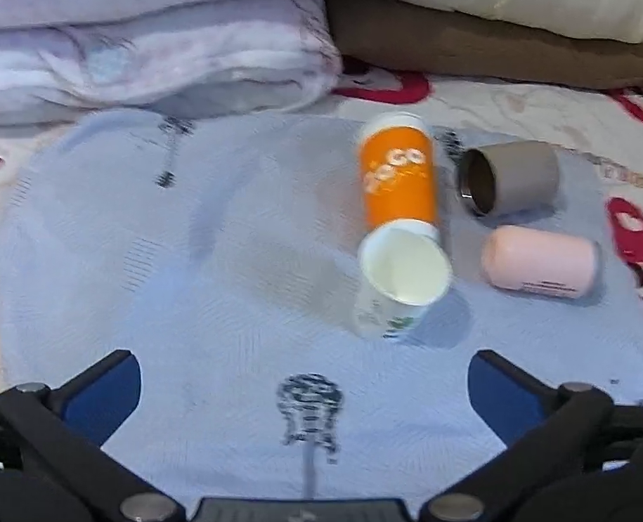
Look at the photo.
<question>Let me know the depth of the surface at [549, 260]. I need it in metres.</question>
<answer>~0.447 metres</answer>
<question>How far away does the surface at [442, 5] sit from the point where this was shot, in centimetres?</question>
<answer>~65.0 centimetres</answer>
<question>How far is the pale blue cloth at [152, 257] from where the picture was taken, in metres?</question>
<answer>~0.444 metres</answer>
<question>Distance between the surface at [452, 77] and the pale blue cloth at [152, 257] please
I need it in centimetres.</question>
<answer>~53.7 centimetres</answer>
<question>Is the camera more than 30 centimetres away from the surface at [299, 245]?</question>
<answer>Yes</answer>
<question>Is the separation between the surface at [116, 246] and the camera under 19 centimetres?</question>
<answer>No</answer>
